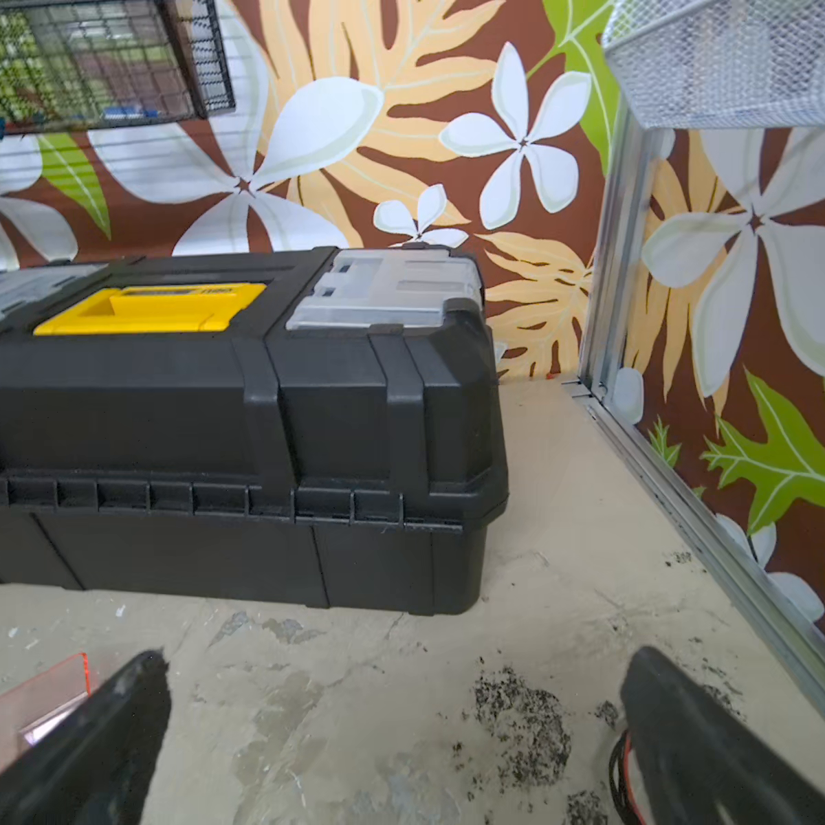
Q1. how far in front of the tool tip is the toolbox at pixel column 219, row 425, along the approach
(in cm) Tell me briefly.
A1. Around 14.7 centimetres to go.

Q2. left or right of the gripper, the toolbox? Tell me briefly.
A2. The answer is left.

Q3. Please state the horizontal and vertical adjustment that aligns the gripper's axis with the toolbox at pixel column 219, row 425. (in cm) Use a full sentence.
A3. It's 9.1 centimetres left and 2.5 centimetres down in the gripper's frame.

